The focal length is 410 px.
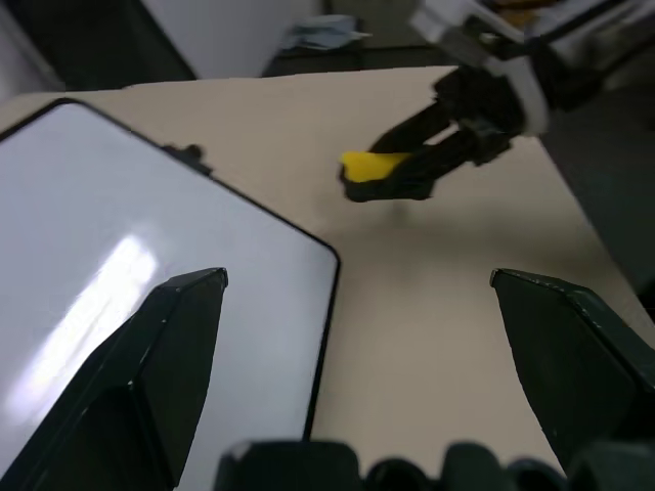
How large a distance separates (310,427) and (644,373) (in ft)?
0.60

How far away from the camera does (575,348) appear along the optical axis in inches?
2.77

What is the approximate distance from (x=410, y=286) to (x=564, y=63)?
0.537 ft

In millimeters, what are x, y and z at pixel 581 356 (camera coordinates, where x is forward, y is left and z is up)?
(69, -44, -18)

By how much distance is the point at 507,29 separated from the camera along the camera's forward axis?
0.711ft

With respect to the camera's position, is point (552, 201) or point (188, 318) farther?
point (552, 201)

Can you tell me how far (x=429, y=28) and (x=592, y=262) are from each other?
21.1 cm

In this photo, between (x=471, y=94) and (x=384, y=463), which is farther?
(x=471, y=94)

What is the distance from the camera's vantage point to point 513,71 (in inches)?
8.65

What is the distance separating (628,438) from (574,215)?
0.32 metres

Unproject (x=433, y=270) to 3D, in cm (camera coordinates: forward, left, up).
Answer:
(29.9, -7.9, -1.5)

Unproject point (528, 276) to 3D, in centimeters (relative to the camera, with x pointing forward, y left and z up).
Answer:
(9.0, -4.5, -0.6)

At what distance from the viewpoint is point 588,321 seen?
0.07 metres

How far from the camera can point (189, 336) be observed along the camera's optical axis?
0.252ft

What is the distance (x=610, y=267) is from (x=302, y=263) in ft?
0.75

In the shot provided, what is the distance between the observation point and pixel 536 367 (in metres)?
0.08

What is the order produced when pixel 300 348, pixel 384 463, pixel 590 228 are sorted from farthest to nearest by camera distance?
1. pixel 590 228
2. pixel 300 348
3. pixel 384 463

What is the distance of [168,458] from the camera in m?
0.07

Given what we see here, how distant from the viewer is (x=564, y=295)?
0.07 meters

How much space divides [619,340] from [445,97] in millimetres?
231

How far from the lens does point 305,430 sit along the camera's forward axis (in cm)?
21.2

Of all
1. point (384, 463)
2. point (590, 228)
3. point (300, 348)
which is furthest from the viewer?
point (590, 228)

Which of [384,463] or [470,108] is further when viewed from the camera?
[470,108]
